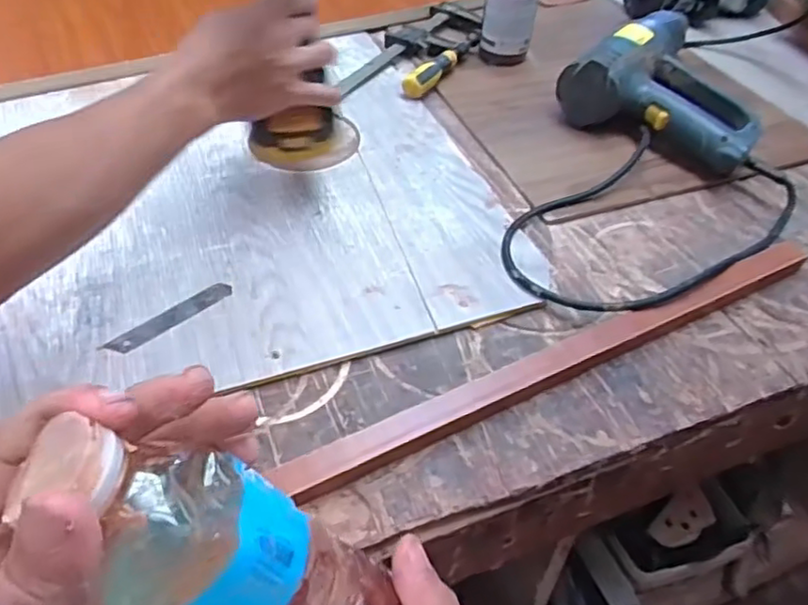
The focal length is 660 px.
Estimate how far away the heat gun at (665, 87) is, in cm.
75.2
